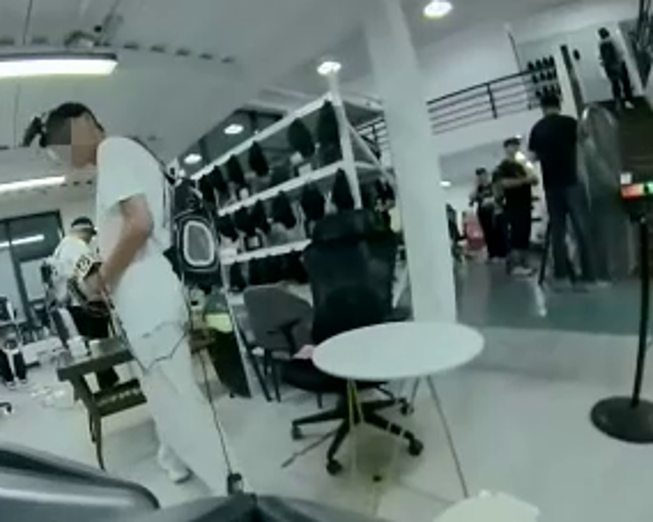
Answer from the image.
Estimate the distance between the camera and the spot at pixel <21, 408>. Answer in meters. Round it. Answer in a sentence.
Looking through the camera, the spot at pixel <21, 408> is about 2.5 m away.
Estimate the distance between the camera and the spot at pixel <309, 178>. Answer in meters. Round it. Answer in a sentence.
Looking through the camera, the spot at pixel <309, 178> is about 2.3 m away.
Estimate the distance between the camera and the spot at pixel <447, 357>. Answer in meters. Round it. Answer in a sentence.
Looking through the camera, the spot at pixel <447, 357> is about 0.9 m away.
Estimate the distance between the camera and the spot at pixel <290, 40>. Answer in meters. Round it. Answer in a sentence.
Looking through the camera, the spot at pixel <290, 40> is about 3.1 m away.
